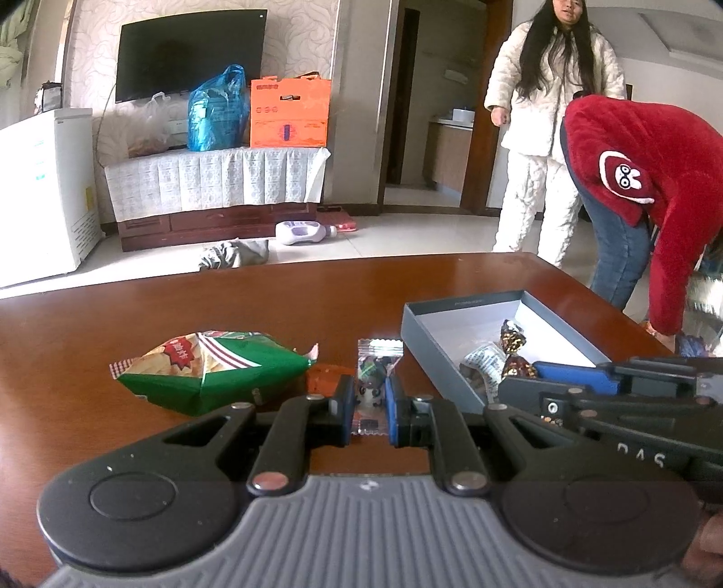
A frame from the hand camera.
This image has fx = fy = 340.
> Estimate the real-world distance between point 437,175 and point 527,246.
They're about 1.611 m apart.
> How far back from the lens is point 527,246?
Depth: 2.254 m.
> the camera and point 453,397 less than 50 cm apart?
yes
